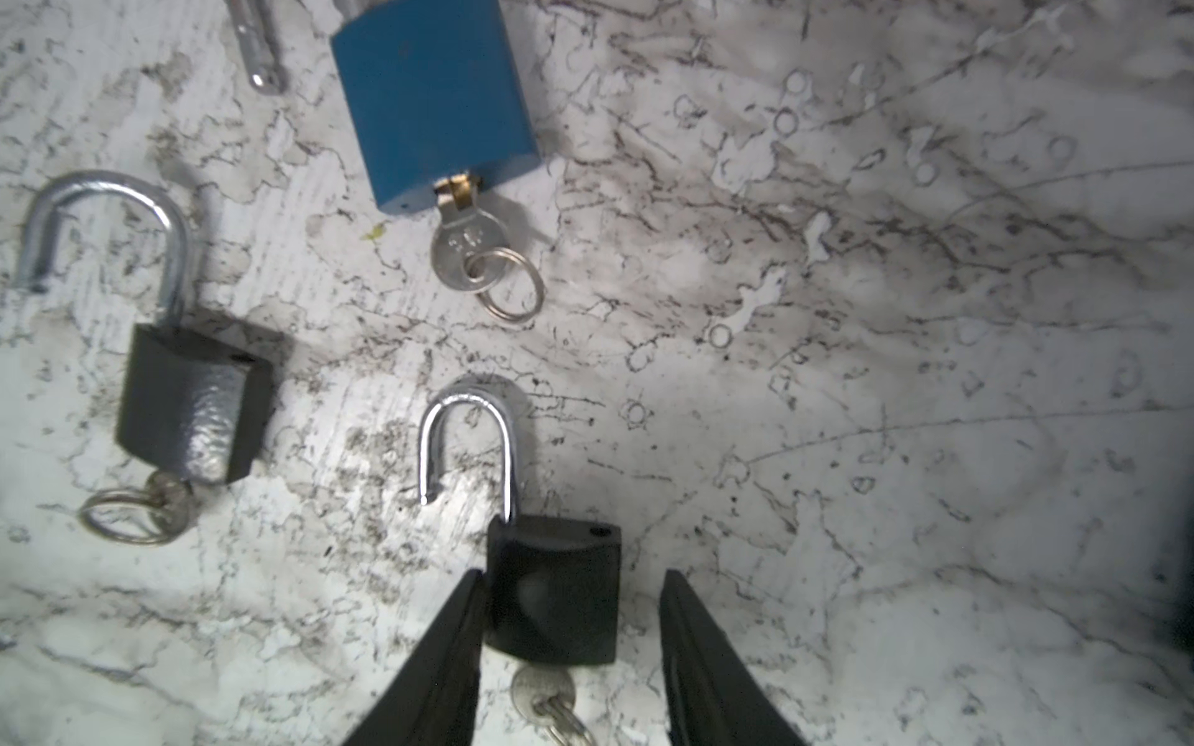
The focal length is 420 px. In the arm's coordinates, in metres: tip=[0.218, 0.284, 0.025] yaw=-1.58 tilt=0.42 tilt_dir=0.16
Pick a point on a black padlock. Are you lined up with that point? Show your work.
Black padlock: at (553, 568)
Going straight down, the gripper lands at: (574, 595)
Gap right in the image: about -0.005 m
Gap up in the image: about 0.006 m
Image right, in the arm's axes = (cos(yaw), sin(yaw)) = (cos(-1.58), sin(-1.58)) = (-0.009, -1.000)
Image up, in the arm's axes = (-sin(yaw), cos(yaw)) = (1.000, -0.009)
Move = gap right * image right + gap up * image up = -0.005 * (-0.009, -1.000) + 0.006 * (1.000, -0.009) = (0.006, 0.005) m
Goal = tip + move = (0.218, 0.284) + (0.006, 0.005) = (0.224, 0.289) m
Distance to move = sqrt(0.006^2 + 0.005^2) = 0.008 m
Lined up (within 0.02 m)? 0.008 < 0.02, so yes
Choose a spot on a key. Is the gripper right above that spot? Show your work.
Key: at (553, 690)
Going straight down, the gripper lands at: (574, 595)
Gap right in the image: about -0.006 m
Gap up in the image: about -0.028 m
Image right, in the arm's axes = (cos(yaw), sin(yaw)) = (cos(-1.58), sin(-1.58)) = (-0.009, -1.000)
Image up, in the arm's axes = (-sin(yaw), cos(yaw)) = (1.000, -0.009)
Move = gap right * image right + gap up * image up = -0.006 * (-0.009, -1.000) + (-0.028) * (1.000, -0.009) = (-0.028, 0.006) m
Goal = tip + move = (0.218, 0.284) + (-0.028, 0.006) = (0.190, 0.290) m
Distance to move = sqrt((-0.028)^2 + 0.006^2) = 0.029 m
Lined up (within 0.02 m)? 0.029 >= 0.02, so no
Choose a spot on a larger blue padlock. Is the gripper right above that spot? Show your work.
Larger blue padlock: at (425, 60)
Going straight down, the gripper lands at: (574, 595)
Gap right in the image: about -0.029 m
Gap up in the image: about 0.107 m
Image right, in the arm's axes = (cos(yaw), sin(yaw)) = (cos(-1.58), sin(-1.58)) = (-0.009, -1.000)
Image up, in the arm's axes = (-sin(yaw), cos(yaw)) = (1.000, -0.009)
Move = gap right * image right + gap up * image up = -0.029 * (-0.009, -1.000) + 0.107 * (1.000, -0.009) = (0.107, 0.028) m
Goal = tip + move = (0.218, 0.284) + (0.107, 0.028) = (0.325, 0.312) m
Distance to move = sqrt(0.107^2 + 0.028^2) = 0.111 m
Lined up (within 0.02 m)? 0.111 >= 0.02, so no
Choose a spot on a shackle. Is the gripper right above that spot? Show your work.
Shackle: at (458, 395)
Going straight down, the gripper lands at: (574, 595)
Gap right in the image: about -0.028 m
Gap up in the image: about 0.042 m
Image right, in the arm's axes = (cos(yaw), sin(yaw)) = (cos(-1.58), sin(-1.58)) = (-0.009, -1.000)
Image up, in the arm's axes = (-sin(yaw), cos(yaw)) = (1.000, -0.009)
Move = gap right * image right + gap up * image up = -0.028 * (-0.009, -1.000) + 0.042 * (1.000, -0.009) = (0.042, 0.028) m
Goal = tip + move = (0.218, 0.284) + (0.042, 0.028) = (0.260, 0.312) m
Distance to move = sqrt(0.042^2 + 0.028^2) = 0.050 m
Lined up (within 0.02 m)? 0.050 >= 0.02, so no
